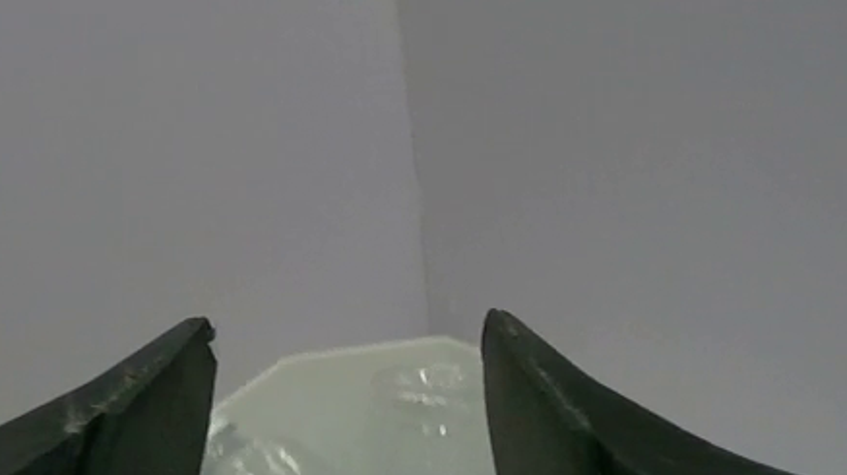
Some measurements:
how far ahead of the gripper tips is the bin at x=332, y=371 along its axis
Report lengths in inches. 5.2in.
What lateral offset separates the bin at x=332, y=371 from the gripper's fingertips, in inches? 0.7in left.
